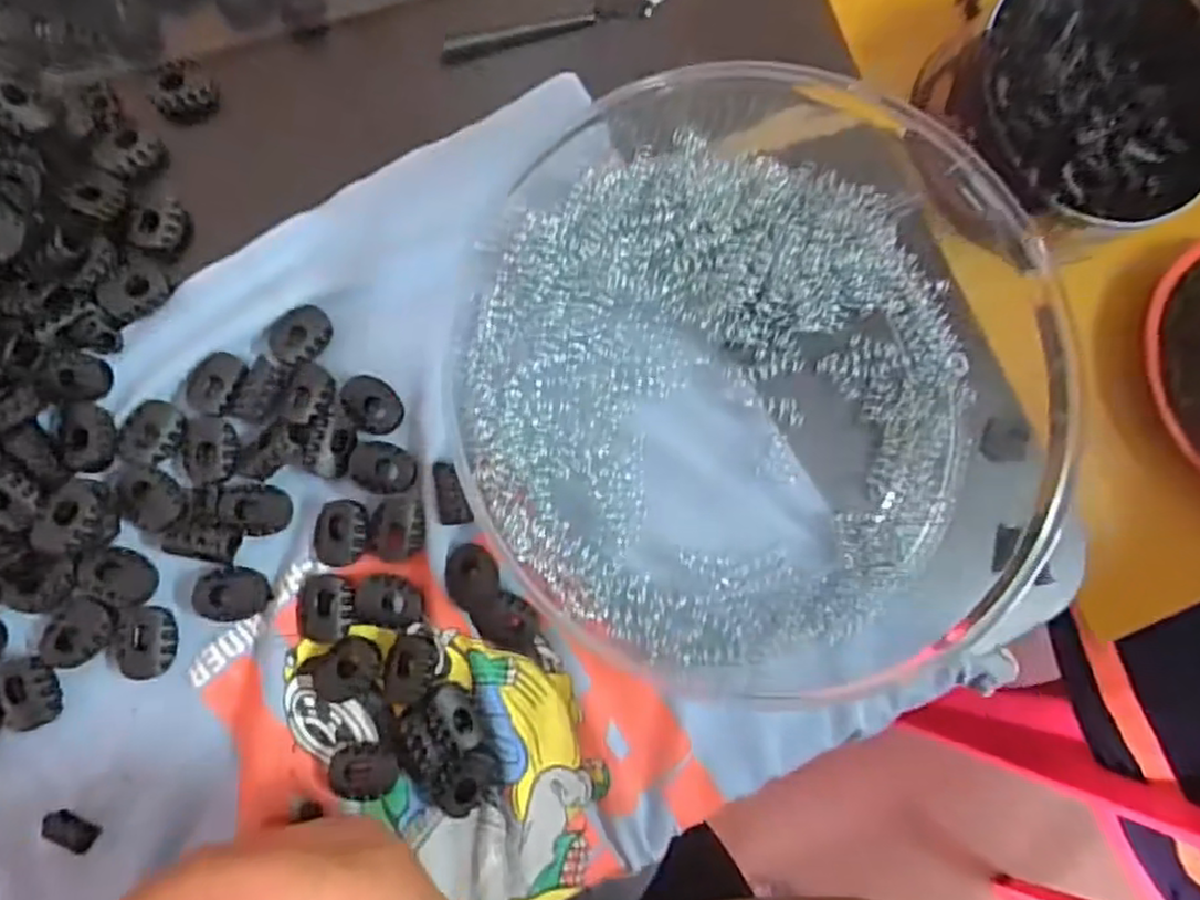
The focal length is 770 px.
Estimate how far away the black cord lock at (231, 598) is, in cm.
25.0
